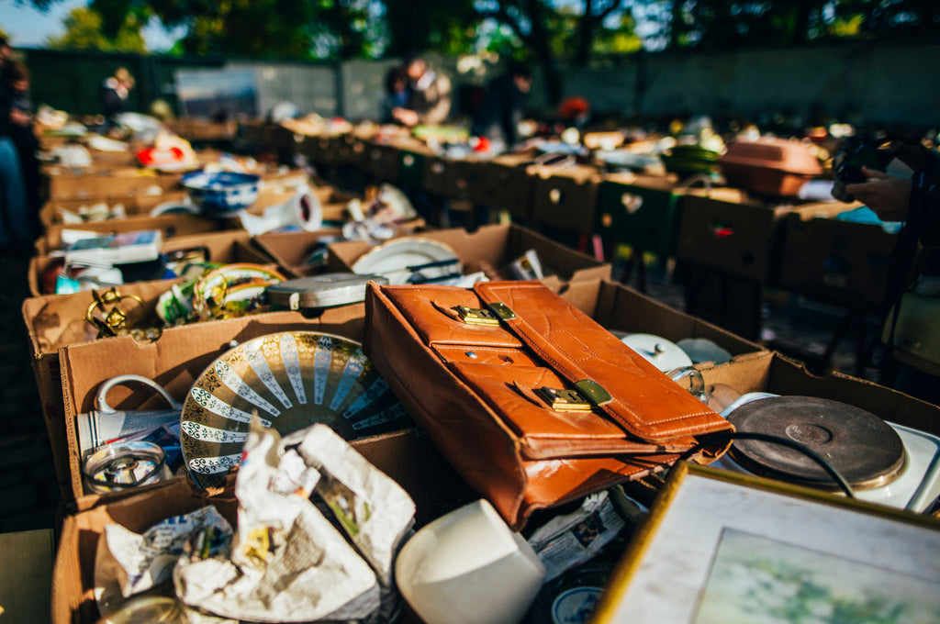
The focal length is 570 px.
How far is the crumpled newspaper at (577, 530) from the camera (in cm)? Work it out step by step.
Opposite edges: (539, 559), (616, 511)
Real size ≈ 17.9 cm
Size in the image = √((616 - 539)² + (559 - 511)²) = 91 px
Distance from the camera = focal length · real size / size in the image = 570 · 17.9 / 91 = 112.1 cm
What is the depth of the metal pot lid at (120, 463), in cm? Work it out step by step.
Opposite edges: (84, 472), (165, 458)
Real size ≈ 18.0 cm
Size in the image = √((165 - 84)² + (472 - 458)²) = 82 px
Distance from the camera = focal length · real size / size in the image = 570 · 18.0 / 82 = 125.1 cm
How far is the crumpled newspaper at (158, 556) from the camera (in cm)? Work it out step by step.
Opposite edges: (94, 593), (230, 523)
Real size ≈ 27.5 cm
Size in the image = √((230 - 94)² + (593 - 523)²) = 153 px
Distance from the camera = focal length · real size / size in the image = 570 · 27.5 / 153 = 102.5 cm
